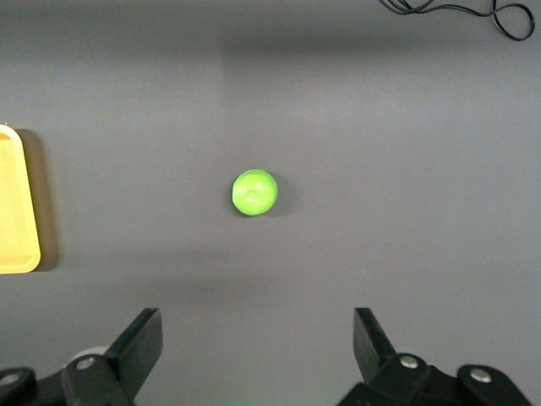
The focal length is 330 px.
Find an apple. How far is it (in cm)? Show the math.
Location: (254, 192)
Edges: (254, 169), (254, 216)
Apparent size = 216 - 169 = 47 px
Actual size ≈ 7.6 cm
Depth = focal length * actual size / apparent size = 330 * 7.6 / 47 = 53.4 cm
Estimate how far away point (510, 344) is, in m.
0.629
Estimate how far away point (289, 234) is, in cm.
60.3
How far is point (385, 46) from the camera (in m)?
0.550
